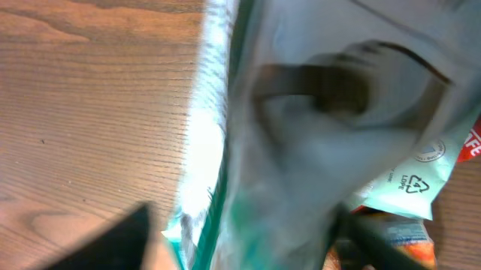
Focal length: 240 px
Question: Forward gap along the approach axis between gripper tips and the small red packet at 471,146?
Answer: 3.0 centimetres forward.

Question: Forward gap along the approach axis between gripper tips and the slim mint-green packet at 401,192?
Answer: 2.2 centimetres forward.

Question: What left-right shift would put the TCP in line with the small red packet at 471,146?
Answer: Around 11.0 centimetres right.

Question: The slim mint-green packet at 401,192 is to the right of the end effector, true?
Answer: Yes

